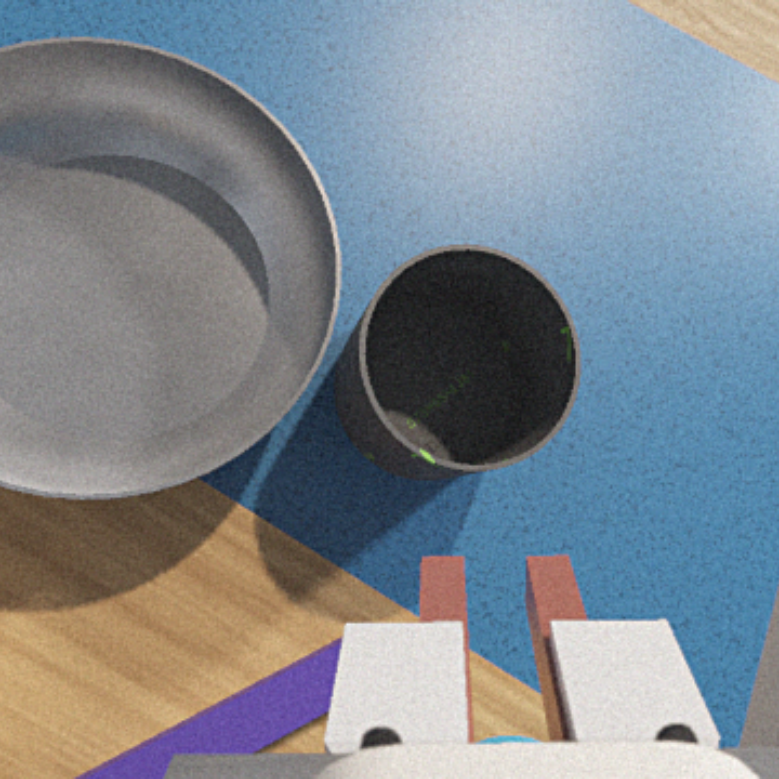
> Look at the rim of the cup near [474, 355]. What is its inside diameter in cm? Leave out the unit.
5.9
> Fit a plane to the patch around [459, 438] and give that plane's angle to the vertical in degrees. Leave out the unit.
90
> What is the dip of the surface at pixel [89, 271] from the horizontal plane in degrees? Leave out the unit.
0
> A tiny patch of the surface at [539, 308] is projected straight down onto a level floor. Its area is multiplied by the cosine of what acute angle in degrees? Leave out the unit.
90
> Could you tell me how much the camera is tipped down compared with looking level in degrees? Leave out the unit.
76
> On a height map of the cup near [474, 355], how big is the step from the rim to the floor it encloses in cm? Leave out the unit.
5.1
